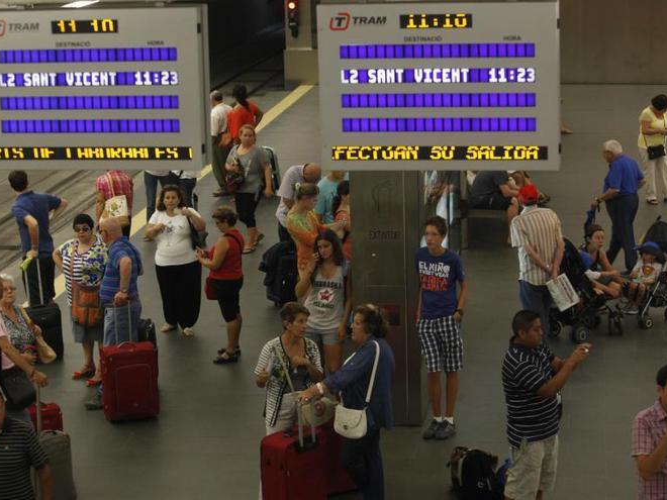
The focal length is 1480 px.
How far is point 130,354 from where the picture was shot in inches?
506

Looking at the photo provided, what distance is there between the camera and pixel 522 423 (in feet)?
32.8

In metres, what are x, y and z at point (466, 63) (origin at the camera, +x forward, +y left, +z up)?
(10.64, -0.95, 1.34)

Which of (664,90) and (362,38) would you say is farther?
(664,90)

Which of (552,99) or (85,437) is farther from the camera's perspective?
(85,437)

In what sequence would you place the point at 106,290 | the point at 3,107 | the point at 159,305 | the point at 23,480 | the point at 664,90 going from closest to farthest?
the point at 23,480 → the point at 3,107 → the point at 106,290 → the point at 159,305 → the point at 664,90

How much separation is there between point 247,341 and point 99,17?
5135 mm

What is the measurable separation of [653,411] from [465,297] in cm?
374

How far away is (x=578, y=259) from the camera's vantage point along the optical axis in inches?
575

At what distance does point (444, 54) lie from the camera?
10.6 meters

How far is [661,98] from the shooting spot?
19724mm

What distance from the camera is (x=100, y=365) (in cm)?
1309

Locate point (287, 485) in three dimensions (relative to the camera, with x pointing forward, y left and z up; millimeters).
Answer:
(10504, 327, -1673)

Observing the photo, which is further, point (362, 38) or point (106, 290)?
point (106, 290)

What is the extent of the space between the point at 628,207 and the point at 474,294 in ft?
6.58

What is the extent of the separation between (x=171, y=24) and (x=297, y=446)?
3132 mm

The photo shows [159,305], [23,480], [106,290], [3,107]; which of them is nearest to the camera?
[23,480]

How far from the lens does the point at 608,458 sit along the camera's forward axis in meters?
11.8

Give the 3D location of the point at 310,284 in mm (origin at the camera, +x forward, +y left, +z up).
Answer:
(12709, 196, -295)

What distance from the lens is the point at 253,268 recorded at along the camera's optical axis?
17.6m

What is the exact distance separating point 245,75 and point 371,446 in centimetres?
2481

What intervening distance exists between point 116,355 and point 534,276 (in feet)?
12.7

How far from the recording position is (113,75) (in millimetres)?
10730
